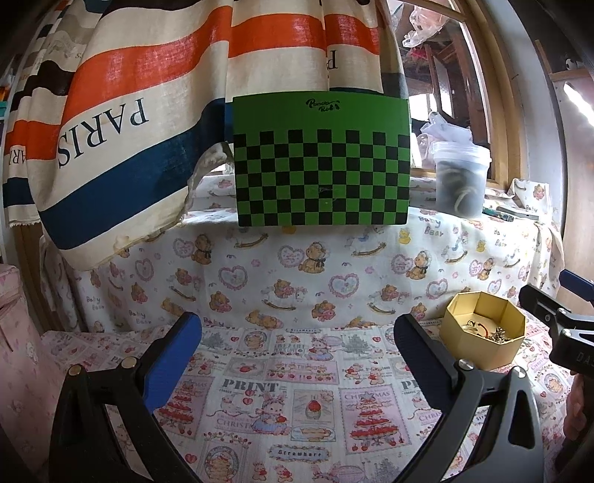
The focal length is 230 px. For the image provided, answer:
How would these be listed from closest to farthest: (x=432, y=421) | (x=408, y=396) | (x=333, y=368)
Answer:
(x=432, y=421)
(x=408, y=396)
(x=333, y=368)

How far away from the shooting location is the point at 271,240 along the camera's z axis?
0.248m

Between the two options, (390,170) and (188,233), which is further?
(188,233)

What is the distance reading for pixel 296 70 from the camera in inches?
9.98

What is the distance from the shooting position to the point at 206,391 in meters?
0.174

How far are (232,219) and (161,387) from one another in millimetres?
211

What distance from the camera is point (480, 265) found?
0.819 feet

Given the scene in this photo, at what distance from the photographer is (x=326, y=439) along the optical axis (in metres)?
0.130

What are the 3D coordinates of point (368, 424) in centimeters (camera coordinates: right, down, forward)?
(6.0, 14.7, 14.1)

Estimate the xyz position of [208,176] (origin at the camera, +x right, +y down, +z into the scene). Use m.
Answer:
(-0.148, -0.121, 0.352)

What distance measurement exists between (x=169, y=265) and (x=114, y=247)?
0.079 metres

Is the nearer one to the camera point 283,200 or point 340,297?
point 283,200

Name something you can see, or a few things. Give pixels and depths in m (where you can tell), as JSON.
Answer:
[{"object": "striped curtain", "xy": [130, 112], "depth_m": 0.172}, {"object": "box", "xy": [483, 344]}]

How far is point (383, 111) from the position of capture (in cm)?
17.7

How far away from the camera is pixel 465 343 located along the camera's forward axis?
183 millimetres

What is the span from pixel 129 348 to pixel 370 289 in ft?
1.085

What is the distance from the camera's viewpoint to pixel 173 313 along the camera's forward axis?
0.286 meters

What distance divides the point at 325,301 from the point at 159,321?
0.248 m
